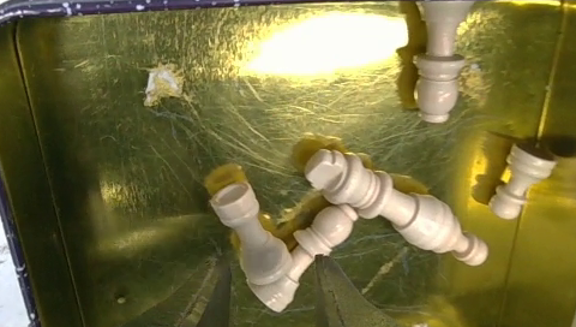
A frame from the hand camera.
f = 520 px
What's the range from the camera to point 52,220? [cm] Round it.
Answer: ~14 cm.
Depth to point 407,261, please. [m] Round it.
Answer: ~0.20 m.
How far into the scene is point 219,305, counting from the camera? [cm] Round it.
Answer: ~12 cm.
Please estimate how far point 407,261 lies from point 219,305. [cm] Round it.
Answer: ~10 cm.
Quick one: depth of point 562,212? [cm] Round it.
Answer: ~18 cm.
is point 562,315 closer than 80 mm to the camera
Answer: No.
